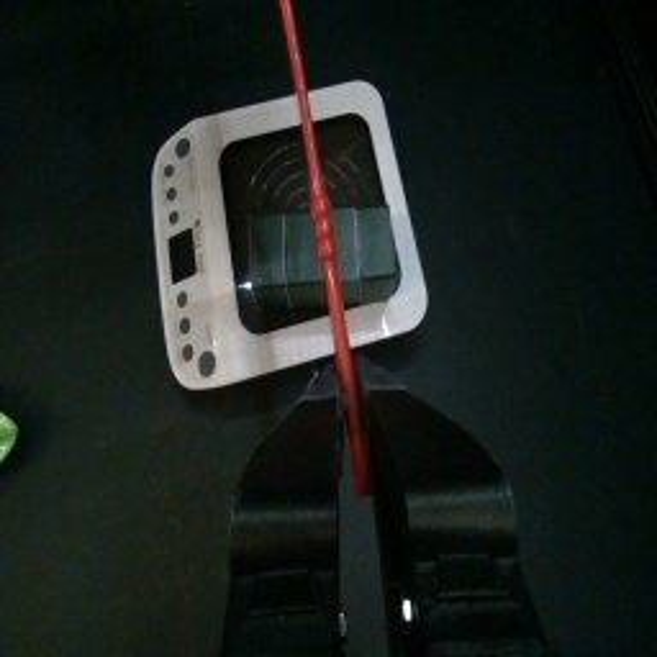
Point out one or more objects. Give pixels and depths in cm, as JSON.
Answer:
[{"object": "dark sushi roll", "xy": [368, 247], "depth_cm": 25.9}, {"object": "white scale", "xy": [206, 283], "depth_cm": 29.0}]

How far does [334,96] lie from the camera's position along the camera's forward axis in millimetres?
340

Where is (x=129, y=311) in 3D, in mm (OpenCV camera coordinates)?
(-158, -10, 318)

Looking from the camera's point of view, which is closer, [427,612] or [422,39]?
[427,612]

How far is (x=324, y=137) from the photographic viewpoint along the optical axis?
338mm

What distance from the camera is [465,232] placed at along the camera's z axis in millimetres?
328

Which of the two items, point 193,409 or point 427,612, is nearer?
point 427,612

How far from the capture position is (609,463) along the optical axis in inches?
11.17

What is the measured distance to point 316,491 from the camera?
0.074 meters

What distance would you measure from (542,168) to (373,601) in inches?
11.55

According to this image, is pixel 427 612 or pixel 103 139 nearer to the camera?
pixel 427 612

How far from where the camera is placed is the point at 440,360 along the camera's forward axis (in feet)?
0.996

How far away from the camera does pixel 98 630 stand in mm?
266

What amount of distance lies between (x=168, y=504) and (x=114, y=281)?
0.142m

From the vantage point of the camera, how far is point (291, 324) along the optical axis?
28.8 centimetres

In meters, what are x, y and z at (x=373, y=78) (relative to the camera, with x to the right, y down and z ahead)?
(0.041, -0.171, 0.366)

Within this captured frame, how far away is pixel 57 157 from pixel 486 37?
0.400 metres

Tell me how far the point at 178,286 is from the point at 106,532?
5.48 inches
